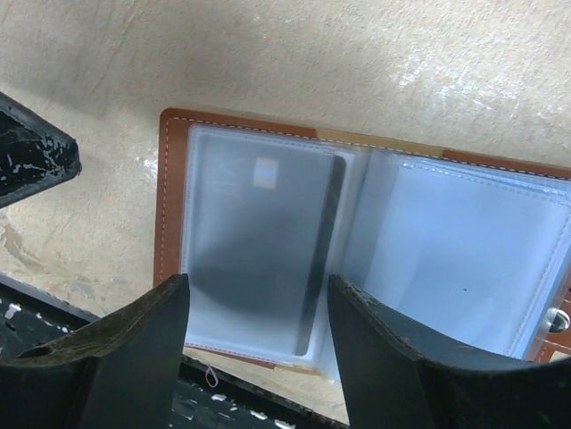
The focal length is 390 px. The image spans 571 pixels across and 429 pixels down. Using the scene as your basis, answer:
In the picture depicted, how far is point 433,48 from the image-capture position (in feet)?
0.43

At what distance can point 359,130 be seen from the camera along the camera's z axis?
0.14 metres

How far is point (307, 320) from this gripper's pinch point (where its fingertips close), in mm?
27

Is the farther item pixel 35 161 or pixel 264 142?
pixel 264 142

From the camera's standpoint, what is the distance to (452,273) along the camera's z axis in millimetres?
139

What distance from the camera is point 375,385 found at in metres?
0.09

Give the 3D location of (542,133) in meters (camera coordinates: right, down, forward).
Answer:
(0.085, -0.027, 0.133)

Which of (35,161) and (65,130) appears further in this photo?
(65,130)

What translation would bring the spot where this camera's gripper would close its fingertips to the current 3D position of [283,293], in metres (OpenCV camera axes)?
(0.010, 0.004, 0.009)

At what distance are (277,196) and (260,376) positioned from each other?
8.9 cm

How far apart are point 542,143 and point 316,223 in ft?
0.26

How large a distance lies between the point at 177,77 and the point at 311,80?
4.9 centimetres

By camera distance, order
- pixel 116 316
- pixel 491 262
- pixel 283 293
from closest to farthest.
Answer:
pixel 116 316 → pixel 491 262 → pixel 283 293

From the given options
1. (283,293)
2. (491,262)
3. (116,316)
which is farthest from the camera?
(283,293)

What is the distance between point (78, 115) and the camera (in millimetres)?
151

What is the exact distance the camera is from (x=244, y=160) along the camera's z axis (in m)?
0.14

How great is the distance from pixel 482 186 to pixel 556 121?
0.03 metres

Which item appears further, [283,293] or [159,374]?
[283,293]

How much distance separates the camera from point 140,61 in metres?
0.14

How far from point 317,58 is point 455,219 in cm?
7.2

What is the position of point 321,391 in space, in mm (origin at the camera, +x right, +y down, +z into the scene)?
(16, 80, 176)

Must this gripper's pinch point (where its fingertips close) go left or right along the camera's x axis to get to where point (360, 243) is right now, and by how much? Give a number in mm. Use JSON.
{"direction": "right", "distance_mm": 38}

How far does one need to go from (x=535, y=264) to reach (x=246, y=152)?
0.11 metres

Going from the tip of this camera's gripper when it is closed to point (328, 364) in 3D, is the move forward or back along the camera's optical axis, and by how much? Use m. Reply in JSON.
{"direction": "forward", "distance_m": 0.019}

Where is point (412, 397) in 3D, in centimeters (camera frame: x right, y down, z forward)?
(2.2, 3.1, 6.7)

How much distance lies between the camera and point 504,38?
0.13 meters

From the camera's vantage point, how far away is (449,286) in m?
0.14
